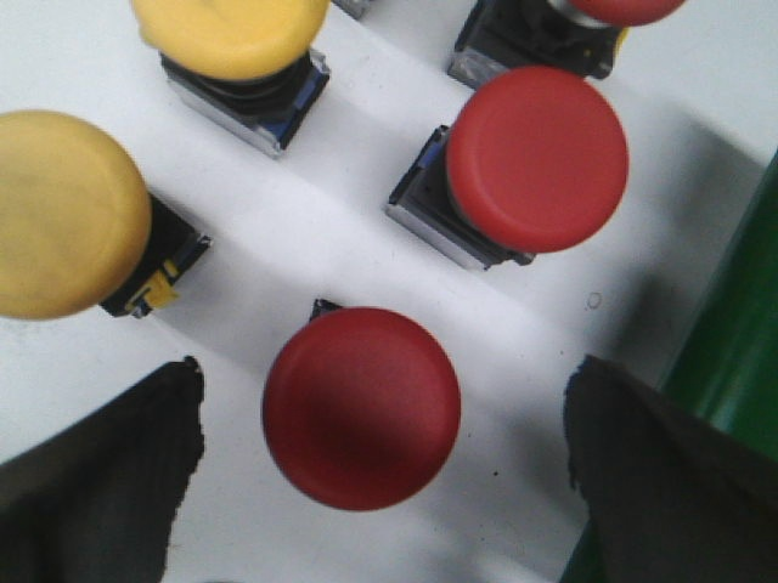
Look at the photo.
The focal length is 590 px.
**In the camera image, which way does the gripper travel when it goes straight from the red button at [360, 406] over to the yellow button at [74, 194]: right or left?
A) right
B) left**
B

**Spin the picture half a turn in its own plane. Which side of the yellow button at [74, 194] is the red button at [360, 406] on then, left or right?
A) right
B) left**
B

